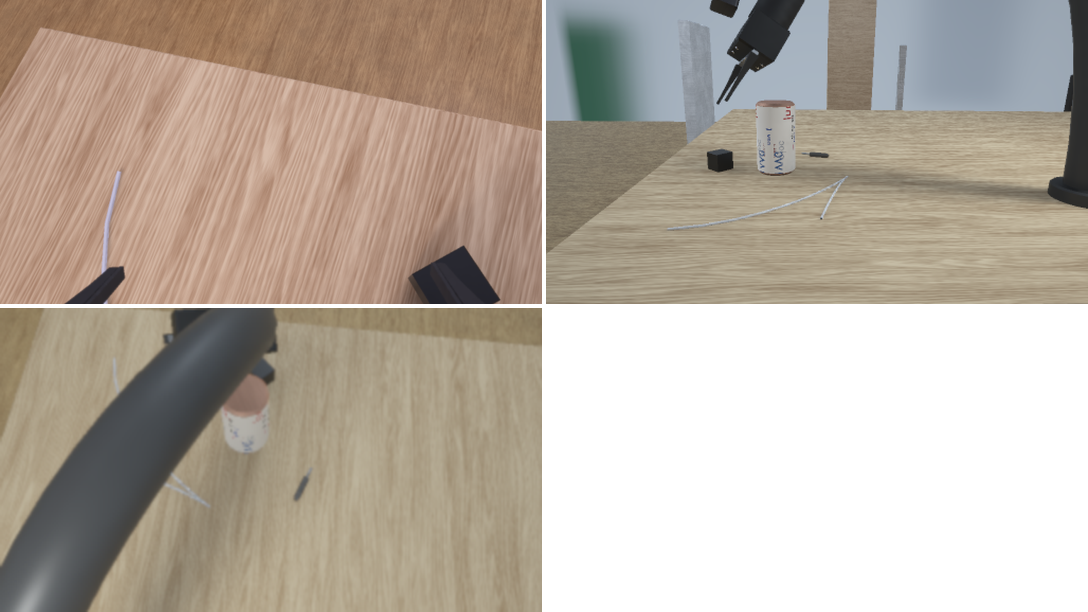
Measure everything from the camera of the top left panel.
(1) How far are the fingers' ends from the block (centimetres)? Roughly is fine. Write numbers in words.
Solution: twelve centimetres
